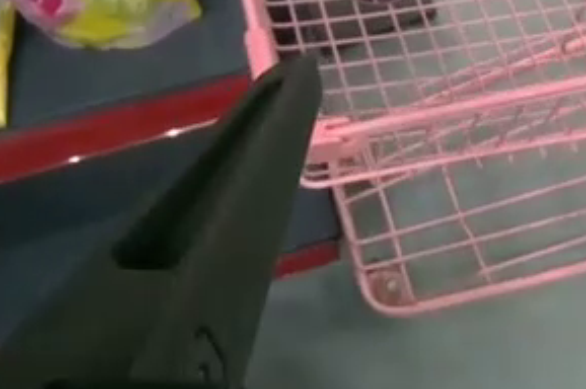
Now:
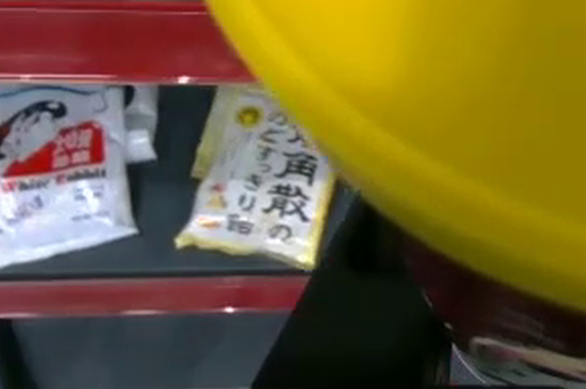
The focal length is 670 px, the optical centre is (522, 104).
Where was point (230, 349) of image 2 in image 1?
[23, 283]
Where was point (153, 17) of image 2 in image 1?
out of view
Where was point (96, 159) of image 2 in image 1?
out of view
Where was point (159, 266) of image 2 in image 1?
out of view
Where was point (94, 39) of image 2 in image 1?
out of view
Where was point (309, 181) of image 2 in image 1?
out of view
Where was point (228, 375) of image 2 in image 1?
[28, 309]
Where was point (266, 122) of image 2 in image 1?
out of view
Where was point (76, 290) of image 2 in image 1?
out of view
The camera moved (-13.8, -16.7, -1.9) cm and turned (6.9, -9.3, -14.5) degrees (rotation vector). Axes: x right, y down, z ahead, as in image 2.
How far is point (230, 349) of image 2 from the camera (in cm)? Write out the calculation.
In image 1: (23, 283)
Lens distortion: small
With the camera's turn undone = (23, 283) rotated by (-6.9, 9.3, 14.5) degrees = (129, 238)
Parallax in y = 238 − 349 = -111 px
Pixels from centre = 238 − 104 = 134 px
Depth = (focal length × move down − pixels from centre × move ahead) ÷ parallax = (670 × (-16.7) − 134 × (-1.9)) ÷ (-111) = (-11189 − (-254.6)) ÷ (-111) = -10934.4 ÷ (-111) = 98.5 cm
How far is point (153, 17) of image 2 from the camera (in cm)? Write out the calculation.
In image 1: out of view, so can't triangulate
Estimated depth ≈ 28.1 cm
